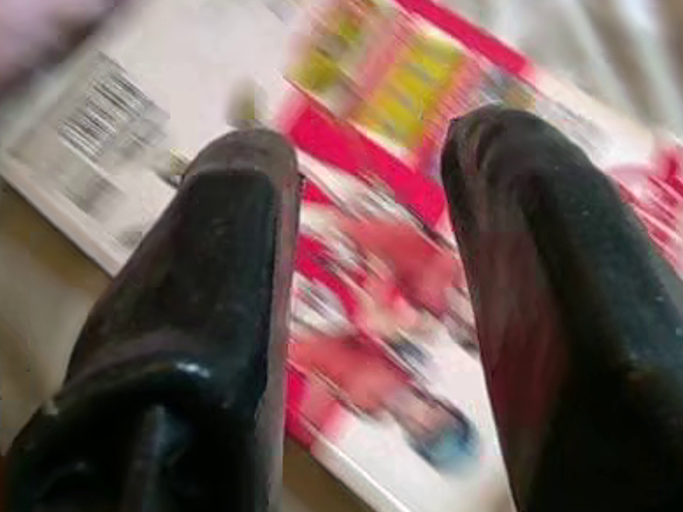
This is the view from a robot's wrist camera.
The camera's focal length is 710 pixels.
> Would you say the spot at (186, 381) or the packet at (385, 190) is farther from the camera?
packet at (385, 190)
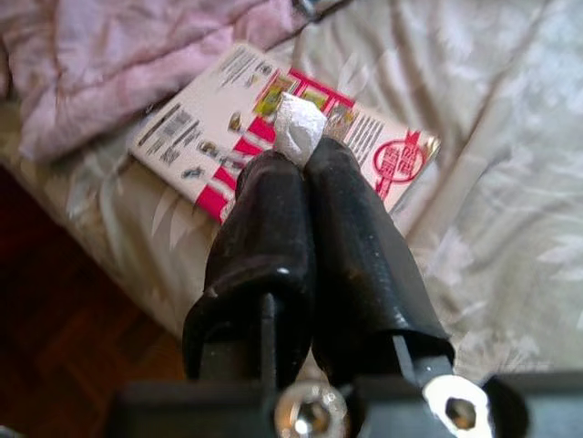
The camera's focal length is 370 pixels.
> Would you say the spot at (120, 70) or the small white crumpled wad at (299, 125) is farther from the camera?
spot at (120, 70)
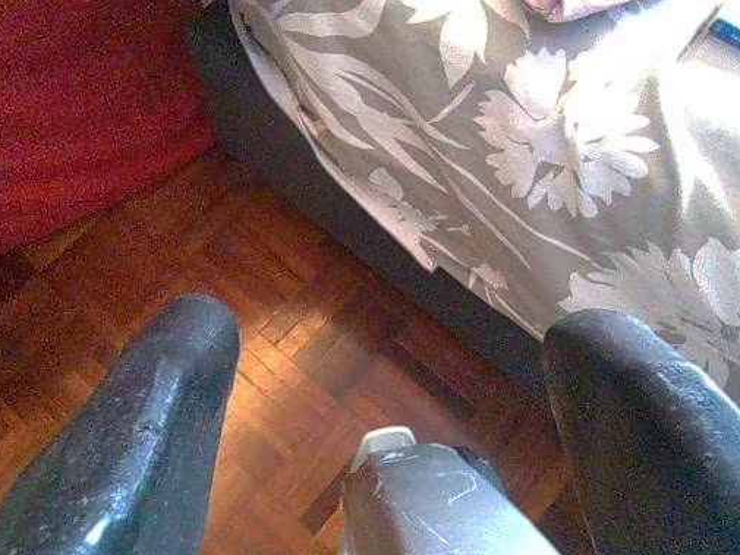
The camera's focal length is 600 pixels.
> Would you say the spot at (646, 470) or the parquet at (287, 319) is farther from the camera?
parquet at (287, 319)
